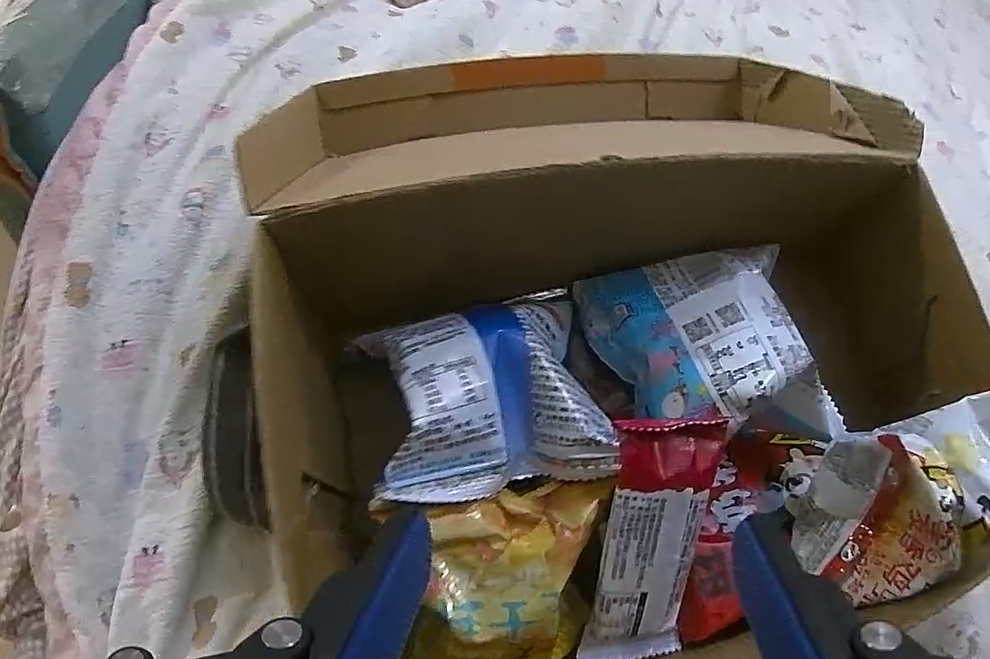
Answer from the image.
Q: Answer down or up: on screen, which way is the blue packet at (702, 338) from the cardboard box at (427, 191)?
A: down
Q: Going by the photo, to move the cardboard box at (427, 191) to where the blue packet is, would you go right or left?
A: right
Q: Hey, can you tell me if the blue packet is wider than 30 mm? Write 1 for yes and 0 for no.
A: 1
